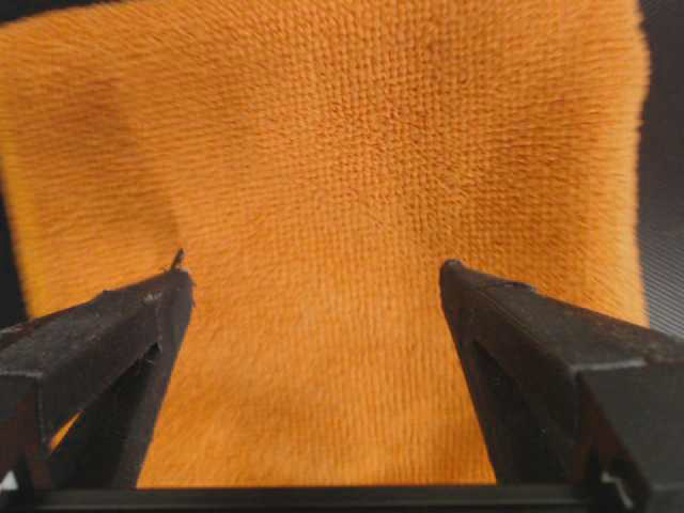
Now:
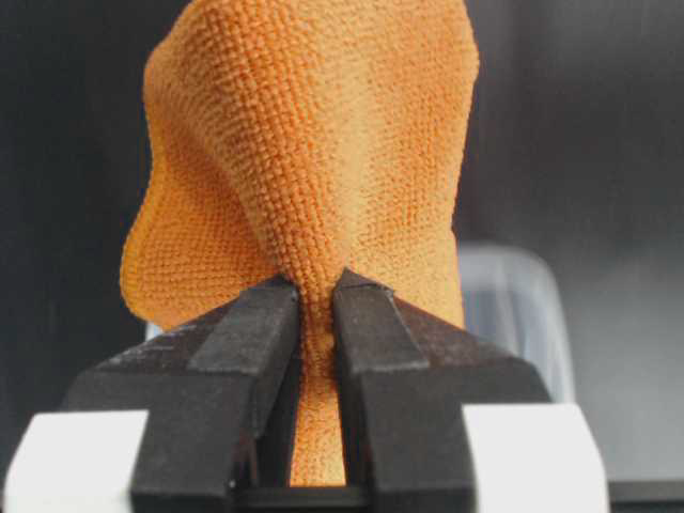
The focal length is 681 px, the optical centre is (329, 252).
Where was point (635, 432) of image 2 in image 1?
out of view
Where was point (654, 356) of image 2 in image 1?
out of view
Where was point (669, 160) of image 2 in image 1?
out of view
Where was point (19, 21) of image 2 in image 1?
out of view
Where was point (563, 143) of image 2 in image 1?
out of view
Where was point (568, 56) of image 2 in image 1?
out of view
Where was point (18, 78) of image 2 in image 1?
out of view
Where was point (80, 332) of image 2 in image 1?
out of view
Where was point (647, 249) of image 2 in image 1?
out of view
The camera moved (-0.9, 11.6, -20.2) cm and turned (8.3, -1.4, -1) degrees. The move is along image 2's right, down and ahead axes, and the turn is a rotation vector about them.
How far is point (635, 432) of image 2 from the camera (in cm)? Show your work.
Same point in image 1: out of view, so can't triangulate
Depth ≈ 41.9 cm
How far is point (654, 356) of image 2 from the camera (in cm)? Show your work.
Same point in image 1: out of view, so can't triangulate
Depth ≈ 40.4 cm
